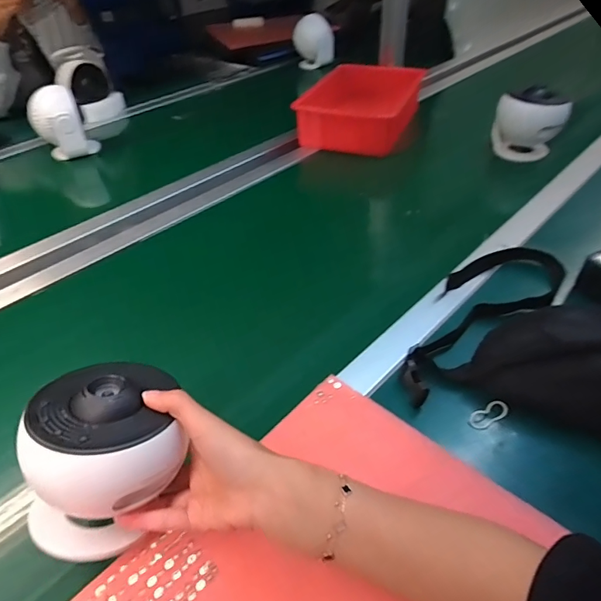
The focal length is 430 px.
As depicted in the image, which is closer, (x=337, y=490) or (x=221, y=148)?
(x=337, y=490)

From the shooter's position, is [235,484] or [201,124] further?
[201,124]

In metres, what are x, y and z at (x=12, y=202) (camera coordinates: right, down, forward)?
(-0.879, -0.299, 1.326)

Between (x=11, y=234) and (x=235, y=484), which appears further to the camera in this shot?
(x=11, y=234)

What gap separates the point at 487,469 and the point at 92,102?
1209 millimetres

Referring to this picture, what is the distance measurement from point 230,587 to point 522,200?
32.15 inches

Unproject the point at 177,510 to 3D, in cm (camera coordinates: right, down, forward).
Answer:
(-9.1, 15.4, 32.0)

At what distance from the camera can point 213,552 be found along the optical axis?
339 millimetres

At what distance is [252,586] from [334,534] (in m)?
0.092

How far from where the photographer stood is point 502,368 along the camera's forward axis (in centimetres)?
42.7

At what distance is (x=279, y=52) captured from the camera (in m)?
1.371

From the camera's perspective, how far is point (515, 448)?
1.314ft

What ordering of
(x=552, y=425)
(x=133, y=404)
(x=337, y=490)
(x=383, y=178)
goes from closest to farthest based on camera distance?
(x=337, y=490) < (x=133, y=404) < (x=552, y=425) < (x=383, y=178)

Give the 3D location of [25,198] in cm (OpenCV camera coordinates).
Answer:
(-84.4, -31.3, 133.3)

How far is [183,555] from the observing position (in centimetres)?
34.0

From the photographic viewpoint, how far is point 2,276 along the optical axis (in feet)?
2.067

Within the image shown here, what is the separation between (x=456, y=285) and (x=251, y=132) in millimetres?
1015

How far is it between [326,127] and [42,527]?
2.532 ft

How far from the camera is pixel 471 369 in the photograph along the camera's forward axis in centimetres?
44.8

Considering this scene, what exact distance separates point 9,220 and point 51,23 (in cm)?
58.3

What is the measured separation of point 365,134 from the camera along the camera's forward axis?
0.846m

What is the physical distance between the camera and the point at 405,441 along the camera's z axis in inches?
15.33

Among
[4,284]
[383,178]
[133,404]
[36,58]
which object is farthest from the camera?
[36,58]
